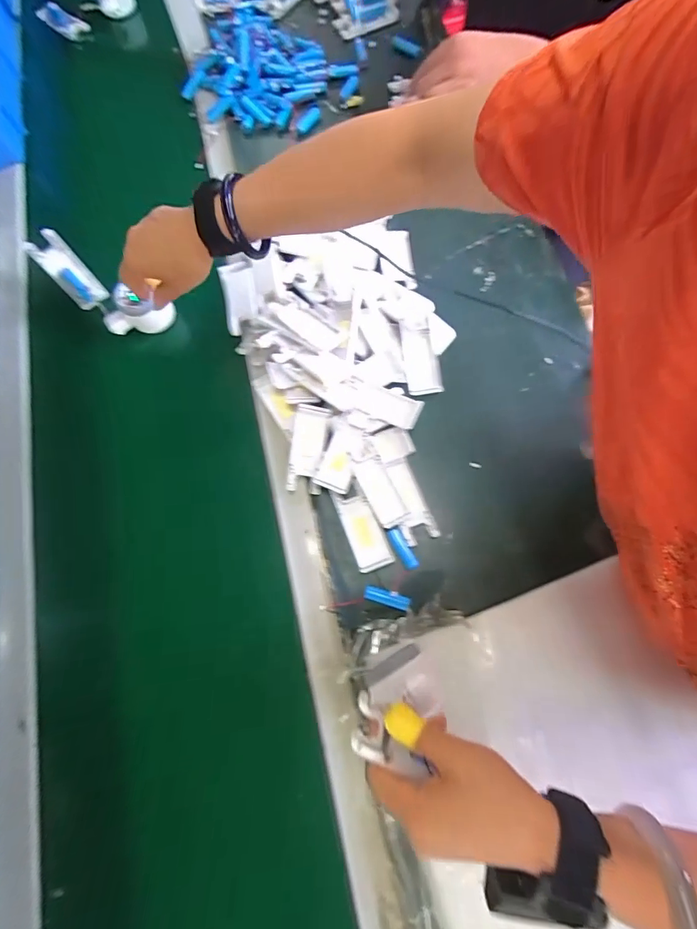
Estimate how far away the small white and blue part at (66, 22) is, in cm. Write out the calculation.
Opposite edges: (38, 8), (87, 37)
Real span ≈ 10.5 cm
Apparent span = √((87 - 38)² + (37 - 8)²) = 57 px
Focal length ≈ 430 px
Depth = focal length × real span / apparent span = 430 × 10.5 / 57 = 79.2 cm
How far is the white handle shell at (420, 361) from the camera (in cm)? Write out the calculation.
Opposite edges: (413, 320), (426, 395)
Real span ≈ 9.9 cm
Apparent span = √((426 - 413)² + (395 - 320)²) = 76 px
Depth = focal length × real span / apparent span = 430 × 9.9 / 76 = 56.0 cm
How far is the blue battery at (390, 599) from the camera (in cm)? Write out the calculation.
Opposite edges: (364, 591), (411, 606)
Real span ≈ 5.5 cm
Apparent span = √((411 - 364)² + (606 - 591)²) = 49 px
Depth = focal length × real span / apparent span = 430 × 5.5 / 49 = 48.3 cm
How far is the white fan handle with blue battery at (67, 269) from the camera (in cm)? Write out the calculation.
Opposite edges: (40, 234), (104, 305)
Real span ≈ 13.0 cm
Apparent span = √((104 - 40)² + (305 - 234)²) = 96 px
Depth = focal length × real span / apparent span = 430 × 13.0 / 96 = 58.2 cm
